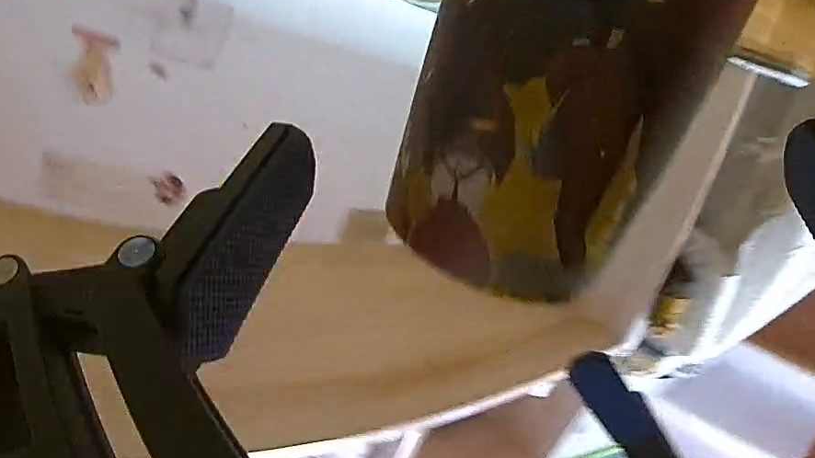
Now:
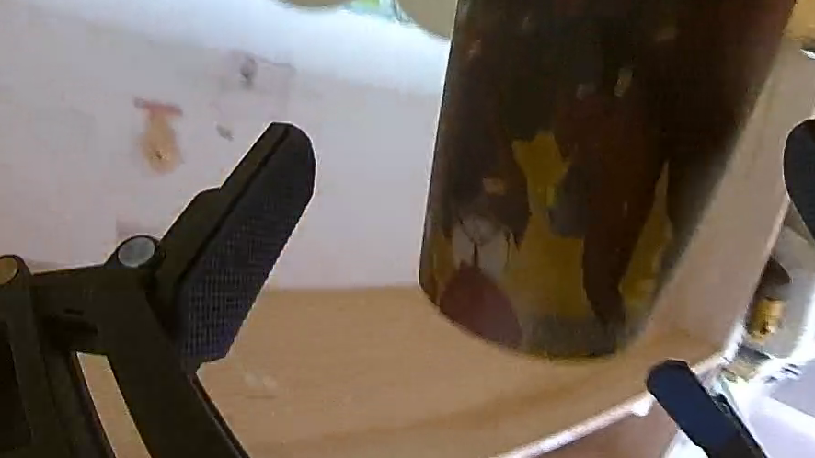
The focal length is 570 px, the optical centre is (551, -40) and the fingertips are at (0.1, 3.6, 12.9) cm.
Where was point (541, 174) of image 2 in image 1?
[529, 117]
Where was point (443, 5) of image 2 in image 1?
out of view
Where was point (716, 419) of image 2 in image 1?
[630, 409]
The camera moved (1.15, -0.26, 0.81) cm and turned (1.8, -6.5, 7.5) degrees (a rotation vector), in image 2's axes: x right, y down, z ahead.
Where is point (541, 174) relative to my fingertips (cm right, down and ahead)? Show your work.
Same point in image 1: (529, 117)
Lens distortion: small
Without the rotation = (529, 117) rotated by (-1.8, 6.5, -7.5) degrees = (616, 134)
Shift in x = 616 - 541 = 75 px
Pixels from centre = 616 - 551 = 65 px
Depth = (focal length * move right - pixels from centre * move ahead) / shift = (570 * 1.15 - 65 * 0.81) / 75 = (655.5 - 52.65) / 75 = 602.85 / 75 = 8.0 cm
Right of the camera ≈ -0.1 cm
Down from the camera ≈ 3.2 cm
From the fingertips = (right, down, depth) - fingertips = (-0.1, 3.2, 8.0) - (0.1, 3.6, 12.9) = (-0.2, -0.4, -4.9) cm
If I closed now, would that point be between the fingertips? maybe
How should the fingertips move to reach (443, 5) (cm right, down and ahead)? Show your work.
Same point in image 1: out of view, so can't triangulate
Depth ≈ 23.3 cm
Right of the camera = (x - centre x) * depth / focal length = (443 - 551) * 23.3 / 570 = -4.4 cm
Down from the camera = (y - centre y) * depth / focal length = (5 - (-40)) * 23.3 / 570 = 1.8 cm
From the fingertips = (right, down, depth) - fingertips = (-4.4, 1.8, 23.3) - (0.1, 3.6, 12.9) = (-4.5, -1.8, 10.4) cm
If I closed now, would that point be between the fingertips? no
